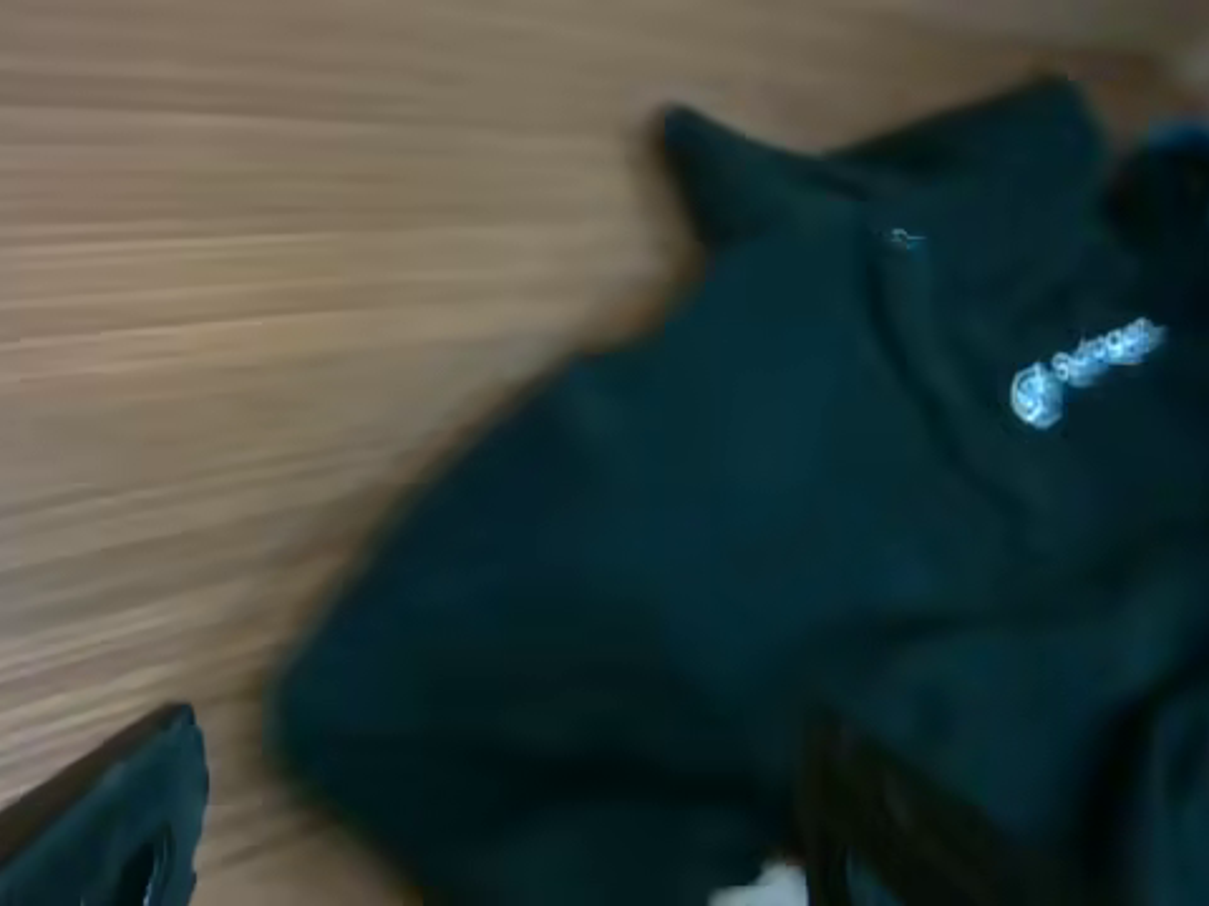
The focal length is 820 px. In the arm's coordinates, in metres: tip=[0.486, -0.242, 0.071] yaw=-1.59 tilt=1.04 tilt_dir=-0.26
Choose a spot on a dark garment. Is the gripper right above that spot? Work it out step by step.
Dark garment: at (764, 529)
Where the gripper would land: (346, 819)
Offset right in the image ≈ 0.114 m
Offset up in the image ≈ 0.084 m
Image right, in the arm's axes = (cos(yaw), sin(yaw)) = (cos(-1.59), sin(-1.59)) = (-0.019, -1.000)
Image up, in the arm's axes = (-sin(yaw), cos(yaw)) = (1.000, -0.019)
Move = offset right × image right + offset up × image up = 0.114 × (-0.019, -1.000) + 0.084 × (1.000, -0.019) = (0.082, -0.116) m
New position = tip + move = (0.486, -0.242) + (0.082, -0.116) = (0.568, -0.358) m
Length of the move = √(0.082² + (-0.116)²) = 0.142 m
Lined up (within 0.02 m)? 0.142 ≥ 0.02, so no
